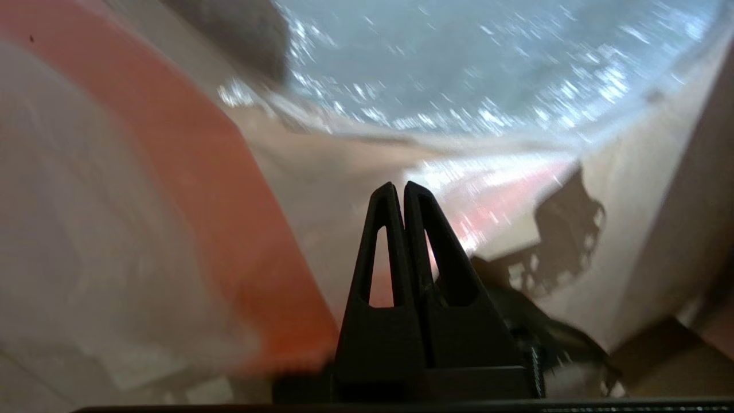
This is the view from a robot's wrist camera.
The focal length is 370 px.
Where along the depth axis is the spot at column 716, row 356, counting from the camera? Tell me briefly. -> 0.958 m, roughly.
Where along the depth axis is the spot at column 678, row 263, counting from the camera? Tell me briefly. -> 0.926 m, roughly.
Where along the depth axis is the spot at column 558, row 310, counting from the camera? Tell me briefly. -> 0.850 m, roughly.
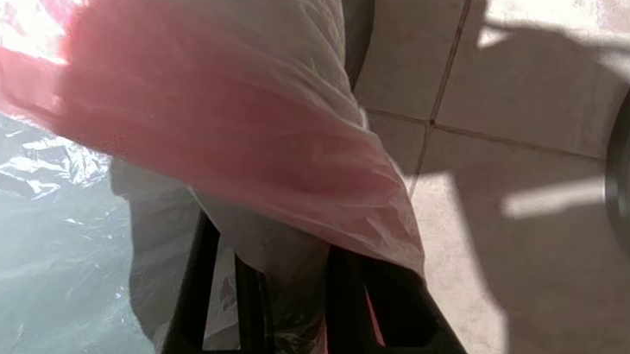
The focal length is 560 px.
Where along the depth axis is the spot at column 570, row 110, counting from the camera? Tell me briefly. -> 0.348 m, roughly.
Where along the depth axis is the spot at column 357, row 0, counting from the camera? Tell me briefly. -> 0.330 m, roughly.
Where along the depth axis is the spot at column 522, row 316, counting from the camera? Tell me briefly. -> 0.415 m, roughly.
